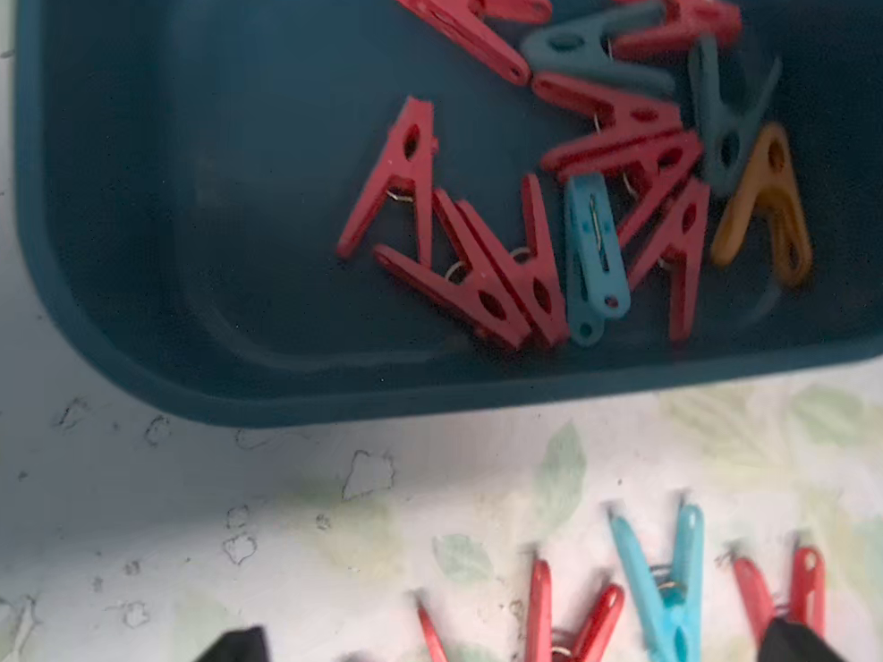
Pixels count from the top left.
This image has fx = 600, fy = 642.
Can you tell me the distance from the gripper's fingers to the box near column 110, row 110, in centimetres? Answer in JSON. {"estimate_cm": 15.8}
